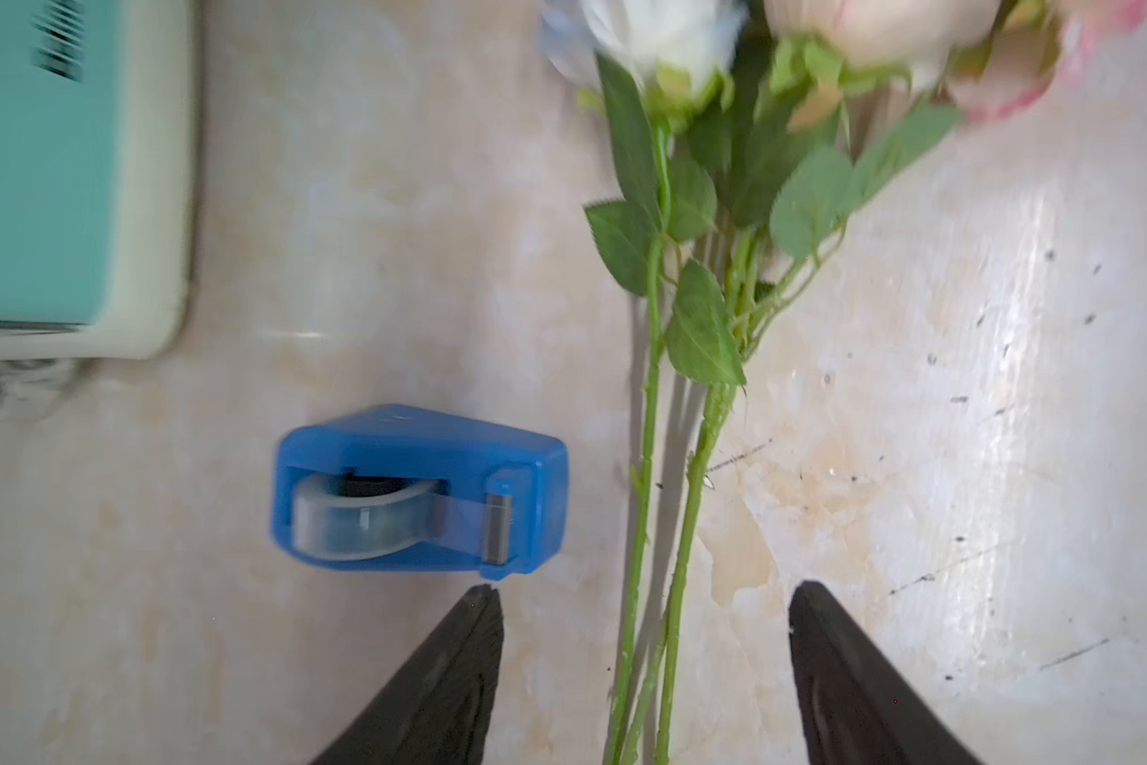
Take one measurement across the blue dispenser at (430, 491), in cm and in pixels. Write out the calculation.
Actual span ≈ 12.1 cm
Opposite edges: (274, 481), (566, 500)
Span in pixels = √((566 - 274)² + (500 - 481)²) = 293 px
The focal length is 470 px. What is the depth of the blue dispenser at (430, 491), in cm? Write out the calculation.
Depth = focal length · actual span / span in pixels = 470 · 12.1 / 293 = 19.4 cm
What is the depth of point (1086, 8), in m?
0.141
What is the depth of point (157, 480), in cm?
27.6
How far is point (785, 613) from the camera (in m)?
0.198
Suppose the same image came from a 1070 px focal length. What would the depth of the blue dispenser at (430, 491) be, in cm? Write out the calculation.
Depth = focal length · actual span / span in pixels = 1070 · 12.1 / 293 = 44.2 cm
